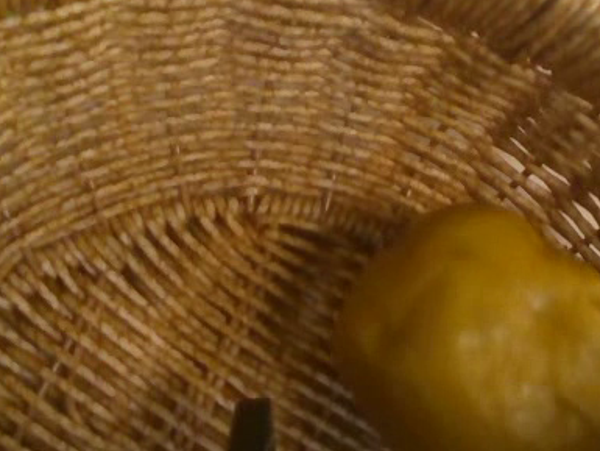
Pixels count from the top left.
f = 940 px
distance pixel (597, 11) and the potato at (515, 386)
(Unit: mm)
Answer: ~76 mm
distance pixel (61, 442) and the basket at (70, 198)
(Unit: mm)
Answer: ~56 mm
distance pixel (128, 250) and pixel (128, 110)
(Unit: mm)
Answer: ~34 mm
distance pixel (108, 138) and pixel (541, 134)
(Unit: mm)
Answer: ~101 mm
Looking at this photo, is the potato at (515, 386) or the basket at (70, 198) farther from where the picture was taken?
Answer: the basket
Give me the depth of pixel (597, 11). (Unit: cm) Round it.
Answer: ~19 cm
